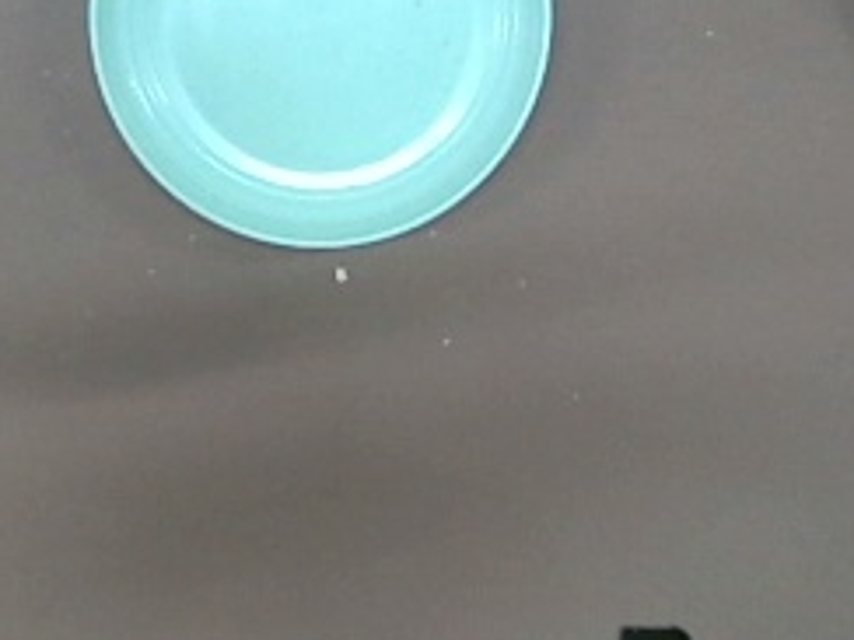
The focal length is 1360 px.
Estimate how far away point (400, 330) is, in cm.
62.8
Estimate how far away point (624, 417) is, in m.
0.634
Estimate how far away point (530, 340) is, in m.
0.628
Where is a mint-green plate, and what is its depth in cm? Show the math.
Position in the image: (316, 8)
Opposite edges: (92, 17), (551, 17)
Apparent span = 551 − 92 = 459 px
Real span ≈ 19.8 cm
Distance = focal length × real span ÷ apparent span = 1360 × 19.8 ÷ 459 = 58.7 cm
